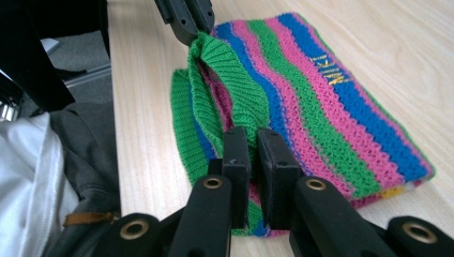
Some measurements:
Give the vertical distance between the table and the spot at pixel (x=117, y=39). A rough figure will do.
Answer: 0.00 m
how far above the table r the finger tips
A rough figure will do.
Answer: 0.05 m
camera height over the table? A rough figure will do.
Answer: 0.15 m
